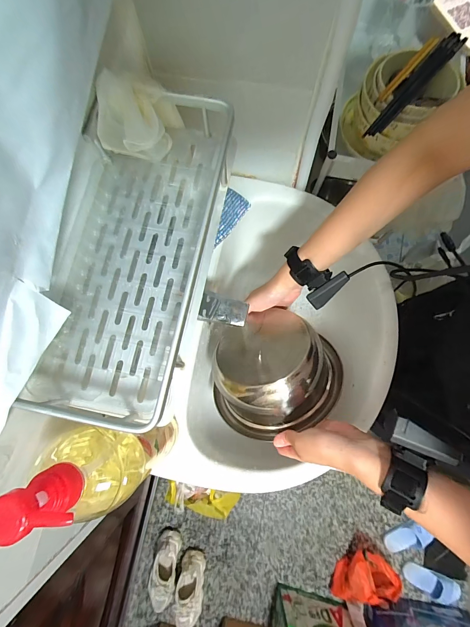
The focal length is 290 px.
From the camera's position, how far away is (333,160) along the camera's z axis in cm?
49.7

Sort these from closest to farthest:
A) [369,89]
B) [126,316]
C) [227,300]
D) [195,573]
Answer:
[126,316]
[227,300]
[369,89]
[195,573]

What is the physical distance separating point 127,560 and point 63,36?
1.57m

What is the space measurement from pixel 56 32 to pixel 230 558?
165.0cm

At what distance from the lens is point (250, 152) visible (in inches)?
18.11

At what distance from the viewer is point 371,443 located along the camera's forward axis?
0.33 m

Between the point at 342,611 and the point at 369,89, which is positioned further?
the point at 342,611

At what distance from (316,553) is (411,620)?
15.17 inches

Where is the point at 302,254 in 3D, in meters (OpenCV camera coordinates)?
(0.098, -0.085, 0.423)

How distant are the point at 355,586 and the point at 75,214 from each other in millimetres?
1566

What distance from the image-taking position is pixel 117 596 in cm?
115.7

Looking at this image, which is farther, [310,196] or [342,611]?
[342,611]

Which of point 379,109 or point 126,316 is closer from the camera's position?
point 126,316

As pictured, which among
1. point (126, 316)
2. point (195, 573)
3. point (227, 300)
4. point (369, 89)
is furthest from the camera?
point (195, 573)

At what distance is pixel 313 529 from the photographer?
4.030 ft

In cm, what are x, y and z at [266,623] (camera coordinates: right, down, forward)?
(13.0, 130.0, 121.8)

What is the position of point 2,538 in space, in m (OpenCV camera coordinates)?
(-0.142, 0.137, 0.177)

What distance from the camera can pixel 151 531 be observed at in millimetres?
1294

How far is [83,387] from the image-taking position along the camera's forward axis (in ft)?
0.90

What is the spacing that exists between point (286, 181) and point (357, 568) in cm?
145.3

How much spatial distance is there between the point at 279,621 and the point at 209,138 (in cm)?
177.8

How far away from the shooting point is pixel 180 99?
0.29 metres

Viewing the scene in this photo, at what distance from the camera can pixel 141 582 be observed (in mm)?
1287
